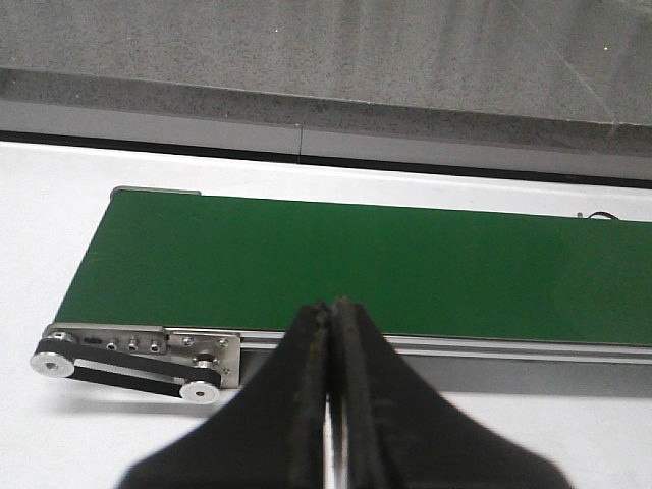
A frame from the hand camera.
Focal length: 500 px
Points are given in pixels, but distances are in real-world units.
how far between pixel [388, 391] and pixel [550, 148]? approx 624 millimetres
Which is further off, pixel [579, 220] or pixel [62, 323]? It's pixel [579, 220].
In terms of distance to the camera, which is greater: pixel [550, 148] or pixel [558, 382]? Farther: pixel [550, 148]
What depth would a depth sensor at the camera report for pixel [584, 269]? Around 435 millimetres.
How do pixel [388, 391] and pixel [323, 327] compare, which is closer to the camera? Pixel [388, 391].
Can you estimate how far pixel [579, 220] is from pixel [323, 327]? It comes to 456 millimetres.
